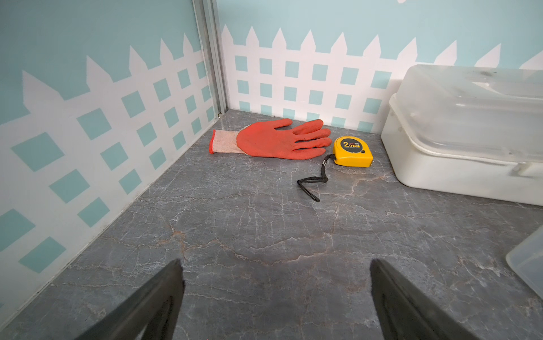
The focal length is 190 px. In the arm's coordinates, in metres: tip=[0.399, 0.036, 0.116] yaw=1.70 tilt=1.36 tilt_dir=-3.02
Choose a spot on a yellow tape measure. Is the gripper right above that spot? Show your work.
Yellow tape measure: at (352, 152)
Spot straight below the gripper: (273, 332)
Gap right in the image ≈ 0.130 m
Gap up in the image ≈ 0.210 m
Image right, in the arm's axes = (cos(yaw), sin(yaw)) = (cos(1.70), sin(1.70)) = (-0.129, 0.992)
Image up, in the arm's axes = (-sin(yaw), cos(yaw)) = (-0.992, -0.129)
Move = gap right × image right + gap up × image up = 0.130 × (-0.129, 0.992) + 0.210 × (-0.992, -0.129) = (-0.225, 0.102) m
Goal = tip + move = (0.399, 0.036) + (-0.225, 0.102) = (0.174, 0.138) m
Length of the move = √((-0.225)² + 0.102²) = 0.247 m
Lined up (within 0.02 m)? 0.247 ≥ 0.02, so no
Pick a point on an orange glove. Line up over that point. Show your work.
Orange glove: at (276, 139)
Spot straight below the gripper: (273, 332)
Gap right in the image ≈ 0.006 m
Gap up in the image ≈ 0.258 m
Image right, in the arm's axes = (cos(yaw), sin(yaw)) = (cos(1.70), sin(1.70)) = (-0.129, 0.992)
Image up, in the arm's axes = (-sin(yaw), cos(yaw)) = (-0.992, -0.129)
Move = gap right × image right + gap up × image up = 0.006 × (-0.129, 0.992) + 0.258 × (-0.992, -0.129) = (-0.257, -0.027) m
Goal = tip + move = (0.399, 0.036) + (-0.257, -0.027) = (0.142, 0.009) m
Length of the move = √((-0.257)² + (-0.027)²) = 0.258 m
Lined up already (within 0.02 m)? 0.258 ≥ 0.02, so no
